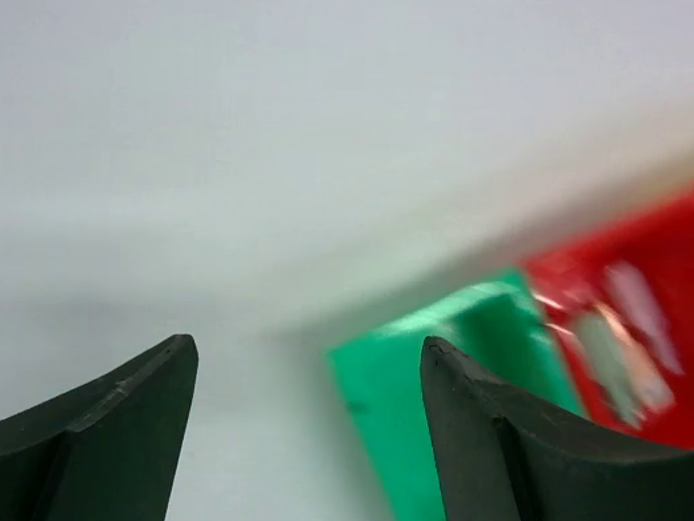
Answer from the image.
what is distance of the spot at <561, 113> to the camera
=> Depth: 38 centimeters.
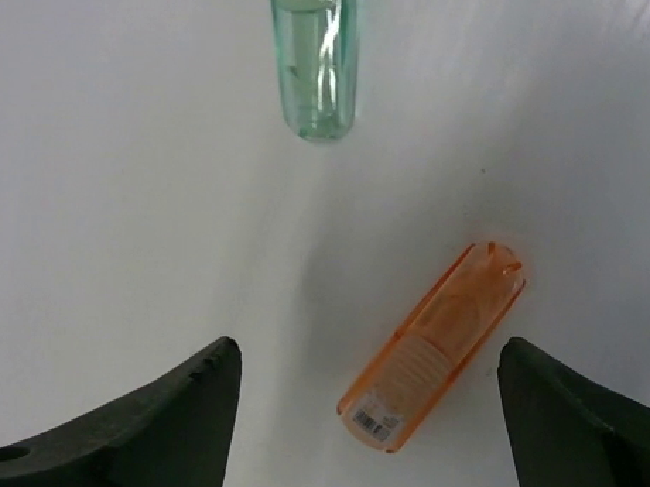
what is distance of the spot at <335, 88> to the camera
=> Depth: 17 centimeters.
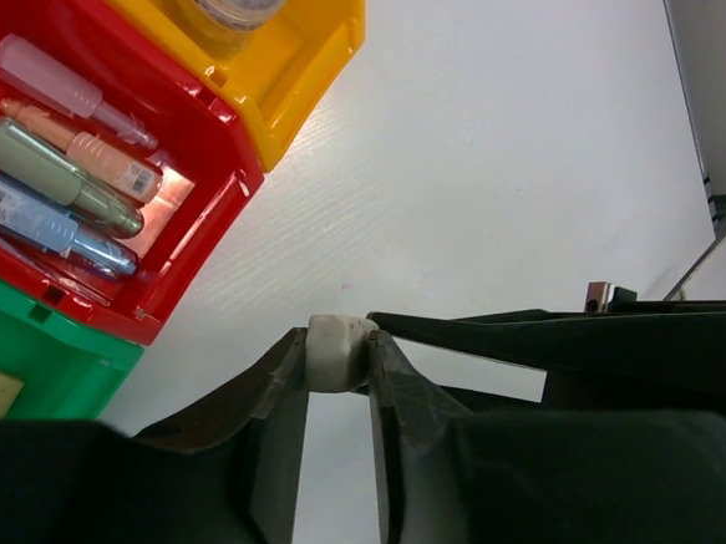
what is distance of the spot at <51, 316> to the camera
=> Depth: 20 centimeters.
